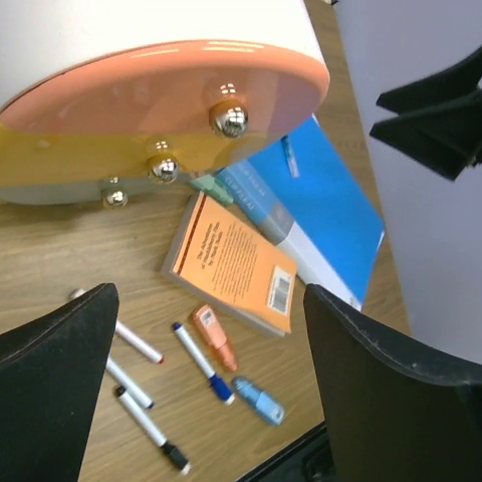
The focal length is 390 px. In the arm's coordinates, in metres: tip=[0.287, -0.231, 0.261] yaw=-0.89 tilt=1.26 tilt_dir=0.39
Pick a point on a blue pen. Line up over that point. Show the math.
Blue pen: pixel (225, 394)
Where the gripper would land: (26, 329)
Offset right in the image ≈ 0.207 m
Offset up in the image ≈ -0.062 m
Image right, in the arm's axes = (cos(yaw), sin(yaw)) = (cos(-0.89), sin(-0.89)) = (0.629, -0.777)
Image up, in the arm's axes = (-sin(yaw), cos(yaw)) = (0.777, 0.629)
Move = offset right * image right + offset up * image up = 0.207 * (0.629, -0.777) + (-0.062) * (0.777, 0.629) = (0.082, -0.200) m
New position = tip + move = (0.287, -0.231) + (0.082, -0.200) = (0.369, -0.431) m
Distance to move = sqrt(0.082^2 + (-0.200)^2) = 0.216 m
Lined up to begin with (within 0.02 m)? 0.216 >= 0.02, so no
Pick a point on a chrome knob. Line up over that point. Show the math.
Chrome knob: pixel (229, 117)
Where the gripper would land: (26, 329)
Offset right in the image ≈ 0.033 m
Offset up in the image ≈ 0.104 m
Image right, in the arm's axes = (cos(yaw), sin(yaw)) = (cos(-0.89), sin(-0.89)) = (0.629, -0.777)
Image up, in the arm's axes = (-sin(yaw), cos(yaw)) = (0.777, 0.629)
Move = offset right * image right + offset up * image up = 0.033 * (0.629, -0.777) + 0.104 * (0.777, 0.629) = (0.102, 0.040) m
New position = tip + move = (0.287, -0.231) + (0.102, 0.040) = (0.389, -0.191) m
Distance to move = sqrt(0.102^2 + 0.040^2) = 0.110 m
Lined up to begin with (within 0.02 m)? 0.110 >= 0.02, so no
